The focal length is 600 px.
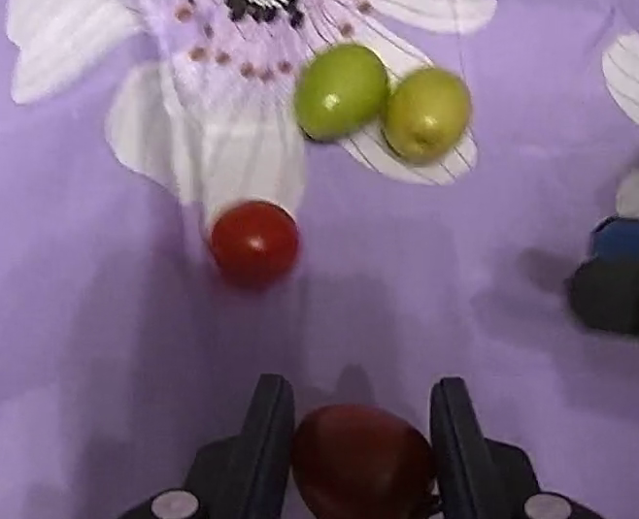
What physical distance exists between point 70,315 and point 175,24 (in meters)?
0.128

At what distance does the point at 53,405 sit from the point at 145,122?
0.298 ft

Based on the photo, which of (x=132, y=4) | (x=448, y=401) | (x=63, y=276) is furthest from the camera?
(x=132, y=4)

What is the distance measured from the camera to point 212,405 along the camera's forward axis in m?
0.148

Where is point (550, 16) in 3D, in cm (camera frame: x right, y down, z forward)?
(12.3, -13.1, 28.5)

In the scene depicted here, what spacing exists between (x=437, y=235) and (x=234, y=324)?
8.6 centimetres

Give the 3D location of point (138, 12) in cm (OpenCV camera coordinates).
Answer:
(-7.2, -9.6, 21.1)

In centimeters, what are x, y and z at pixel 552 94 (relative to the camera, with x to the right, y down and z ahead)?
(11.5, -8.3, 27.3)

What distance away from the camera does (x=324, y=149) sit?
9.07 inches

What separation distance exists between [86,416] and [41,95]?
0.127 metres

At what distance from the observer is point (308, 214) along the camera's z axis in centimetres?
21.2

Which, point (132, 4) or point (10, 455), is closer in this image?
point (10, 455)

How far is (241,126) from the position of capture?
225 millimetres

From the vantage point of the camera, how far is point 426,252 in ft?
0.707

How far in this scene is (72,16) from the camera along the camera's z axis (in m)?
0.202

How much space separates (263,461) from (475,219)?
0.534 feet

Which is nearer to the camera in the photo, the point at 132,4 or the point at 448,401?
the point at 448,401

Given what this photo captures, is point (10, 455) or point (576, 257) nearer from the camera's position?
point (10, 455)

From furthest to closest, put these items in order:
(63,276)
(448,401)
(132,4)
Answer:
(132,4), (63,276), (448,401)

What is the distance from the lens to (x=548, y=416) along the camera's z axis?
18.8 centimetres

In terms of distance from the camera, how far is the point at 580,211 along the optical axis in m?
0.244

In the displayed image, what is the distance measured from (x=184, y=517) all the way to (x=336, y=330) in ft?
0.384

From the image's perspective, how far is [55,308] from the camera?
0.504ft
